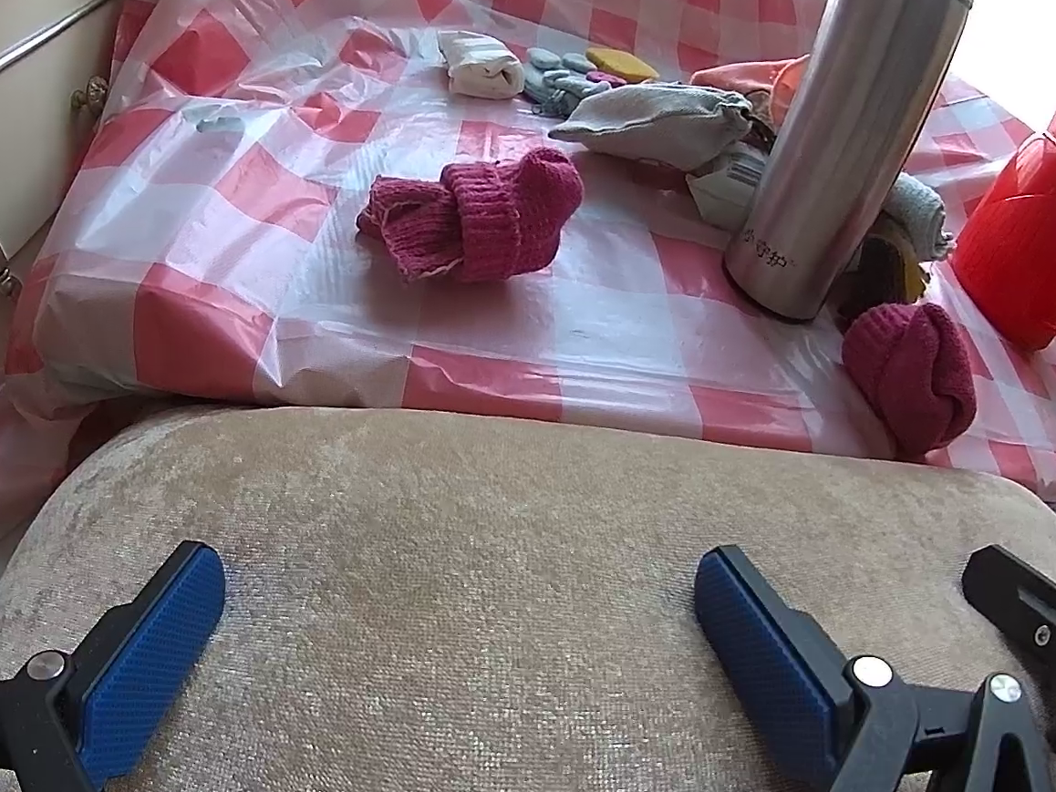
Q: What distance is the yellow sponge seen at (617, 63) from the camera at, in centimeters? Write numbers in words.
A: Forty-two centimetres.
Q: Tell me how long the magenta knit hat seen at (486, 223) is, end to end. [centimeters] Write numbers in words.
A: Eight centimetres.
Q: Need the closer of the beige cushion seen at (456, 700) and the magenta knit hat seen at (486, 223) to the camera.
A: The beige cushion.
